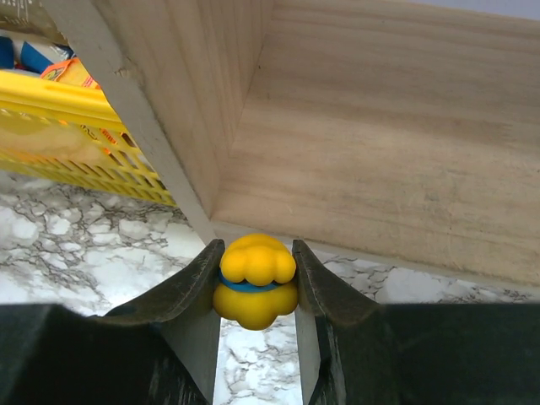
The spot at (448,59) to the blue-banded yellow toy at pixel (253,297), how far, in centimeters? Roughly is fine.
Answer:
22
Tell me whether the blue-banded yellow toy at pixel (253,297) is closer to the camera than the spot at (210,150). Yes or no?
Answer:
yes
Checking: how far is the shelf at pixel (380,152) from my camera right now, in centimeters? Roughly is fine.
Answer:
20
